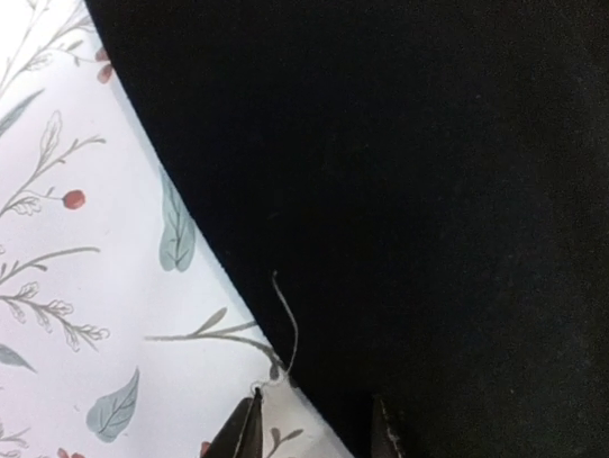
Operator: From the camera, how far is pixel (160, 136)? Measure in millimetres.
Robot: 95 mm
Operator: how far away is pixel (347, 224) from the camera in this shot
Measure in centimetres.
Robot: 9.1 cm
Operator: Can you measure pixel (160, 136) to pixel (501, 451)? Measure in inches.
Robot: 5.2 in
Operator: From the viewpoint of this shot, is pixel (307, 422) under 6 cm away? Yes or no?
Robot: no
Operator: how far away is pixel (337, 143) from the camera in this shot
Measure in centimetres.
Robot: 9.0 cm
